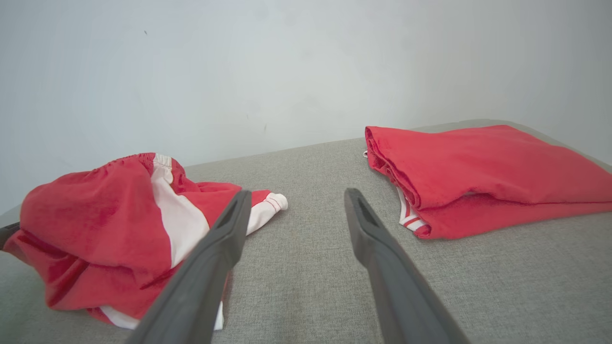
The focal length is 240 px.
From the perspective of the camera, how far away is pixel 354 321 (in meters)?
0.155

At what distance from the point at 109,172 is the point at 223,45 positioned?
0.378m

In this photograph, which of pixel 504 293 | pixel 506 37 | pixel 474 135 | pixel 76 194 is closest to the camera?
pixel 504 293

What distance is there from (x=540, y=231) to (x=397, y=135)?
175mm

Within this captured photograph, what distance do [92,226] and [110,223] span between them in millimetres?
16

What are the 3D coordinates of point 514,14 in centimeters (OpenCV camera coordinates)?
(40.2, -33.8, 42.4)

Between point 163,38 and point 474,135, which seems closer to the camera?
point 474,135

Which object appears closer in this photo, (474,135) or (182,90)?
(474,135)

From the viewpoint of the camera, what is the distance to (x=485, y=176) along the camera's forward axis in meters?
0.200

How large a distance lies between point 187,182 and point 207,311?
22.4cm

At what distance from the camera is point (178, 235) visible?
0.653 feet

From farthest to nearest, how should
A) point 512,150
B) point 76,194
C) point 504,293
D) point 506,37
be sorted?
point 506,37 > point 512,150 > point 76,194 > point 504,293

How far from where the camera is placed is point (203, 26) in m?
0.449

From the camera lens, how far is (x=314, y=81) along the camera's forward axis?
499mm

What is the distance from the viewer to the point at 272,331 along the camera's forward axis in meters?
0.158

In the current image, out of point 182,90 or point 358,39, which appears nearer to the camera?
point 358,39

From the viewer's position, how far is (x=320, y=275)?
18.5 centimetres

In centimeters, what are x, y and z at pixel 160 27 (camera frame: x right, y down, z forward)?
(-28.9, -32.2, 45.0)

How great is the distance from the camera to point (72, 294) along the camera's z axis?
184mm

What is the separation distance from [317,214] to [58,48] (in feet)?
2.228

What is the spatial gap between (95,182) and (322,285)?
8.49 inches

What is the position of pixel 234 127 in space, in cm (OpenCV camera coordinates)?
(-17.0, -14.7, 55.4)

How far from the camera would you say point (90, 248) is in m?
0.190
